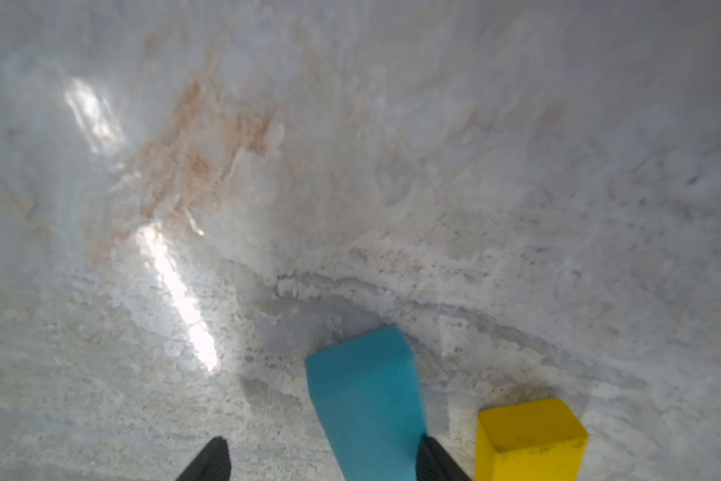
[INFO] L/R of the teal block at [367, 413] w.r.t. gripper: Right.
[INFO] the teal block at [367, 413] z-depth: 8.4 cm.
